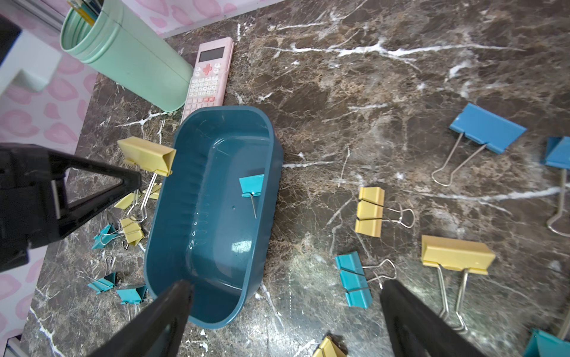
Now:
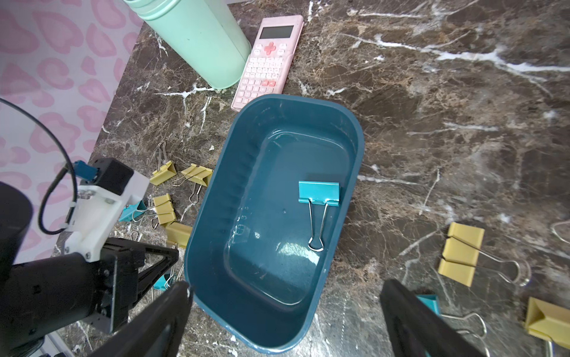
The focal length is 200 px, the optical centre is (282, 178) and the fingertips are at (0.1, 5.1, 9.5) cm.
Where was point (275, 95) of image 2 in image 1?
[207, 108]
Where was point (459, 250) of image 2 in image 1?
[367, 209]
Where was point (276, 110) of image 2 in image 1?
[212, 121]
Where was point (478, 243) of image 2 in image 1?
[377, 200]
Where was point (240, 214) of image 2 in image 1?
[196, 218]
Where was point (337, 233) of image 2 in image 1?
[263, 215]
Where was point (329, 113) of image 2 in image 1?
[252, 115]
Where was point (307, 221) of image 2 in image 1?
[251, 212]
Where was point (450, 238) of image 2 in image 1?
[361, 201]
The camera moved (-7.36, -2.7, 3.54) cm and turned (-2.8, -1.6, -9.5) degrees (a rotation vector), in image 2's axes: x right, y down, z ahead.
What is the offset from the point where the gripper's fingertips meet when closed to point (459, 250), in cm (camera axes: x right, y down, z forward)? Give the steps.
In image 1: (367, 209)
Lens distortion: small
Without the rotation = (367, 209) rotated by (2.8, 1.6, 9.5) degrees = (367, 213)
Parallax in x = 367 - 459 = -92 px
Pixels from centre = 367 - 282 = 85 px
Depth = (focal length * move right - pixels from centre * move ahead) / parallax = (200 * (-7.36) - 85 * 3.54) / (-92) = (-1472 - 300.9) / (-92) = -1772.9 / (-92) = 19.3 cm
Right of the camera: about 17.1 cm
Down from the camera: about 6.4 cm
Offset = (right, down, depth) - fingertips = (17.1, 6.4, 19.3) - (0.1, 5.1, 9.5) = (17.0, 1.3, 9.8) cm
Between the fingers? no
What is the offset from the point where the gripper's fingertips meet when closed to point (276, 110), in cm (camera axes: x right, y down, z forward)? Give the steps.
In image 1: (212, 121)
Lens distortion: small
Without the rotation = (212, 121) rotated by (2.8, 1.6, 9.5) degrees = (228, 100)
Parallax in x = 228 - 276 = -48 px
Pixels from centre = 228 - 282 = -54 px
Depth = (focal length * move right - pixels from centre * move ahead) / parallax = (200 * (-7.36) - (-54) * 3.54) / (-48) = (-1472 - (-191.16)) / (-48) = -1280.84 / (-48) = 26.7 cm
Right of the camera: about -0.8 cm
Down from the camera: about -8.5 cm
Offset = (right, down, depth) - fingertips = (-0.8, -8.5, 26.7) - (0.1, 5.1, 9.5) = (-0.9, -13.6, 17.2) cm
Between the fingers? no
